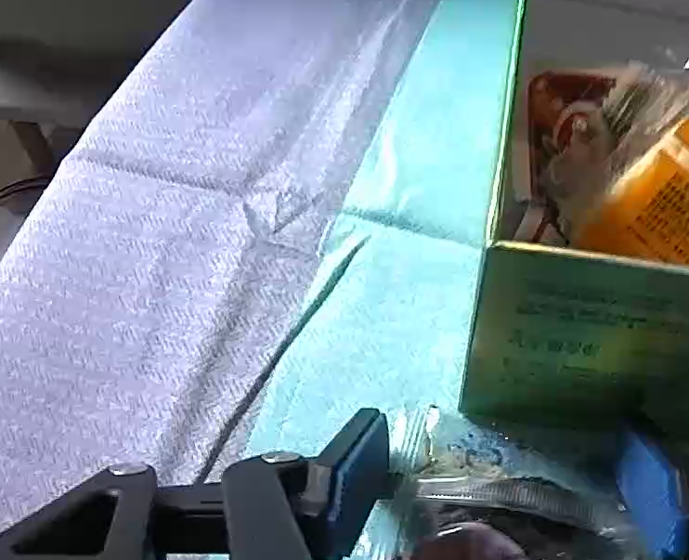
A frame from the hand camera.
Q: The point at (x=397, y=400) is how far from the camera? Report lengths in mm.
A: 176mm.
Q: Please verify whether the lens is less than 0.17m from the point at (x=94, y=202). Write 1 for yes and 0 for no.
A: 0
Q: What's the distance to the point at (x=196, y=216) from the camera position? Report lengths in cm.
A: 21.6cm.
